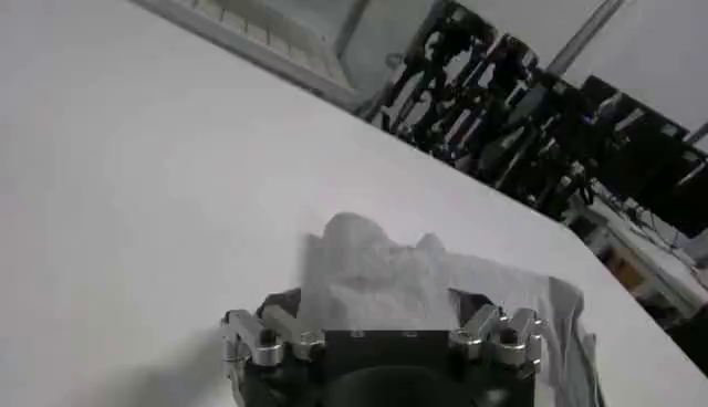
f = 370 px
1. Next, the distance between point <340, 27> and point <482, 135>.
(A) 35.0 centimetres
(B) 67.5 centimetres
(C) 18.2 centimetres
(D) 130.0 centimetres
B
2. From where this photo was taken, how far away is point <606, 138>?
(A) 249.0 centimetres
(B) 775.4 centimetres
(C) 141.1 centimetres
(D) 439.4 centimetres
C
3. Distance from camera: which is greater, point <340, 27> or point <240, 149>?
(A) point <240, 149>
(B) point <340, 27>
B
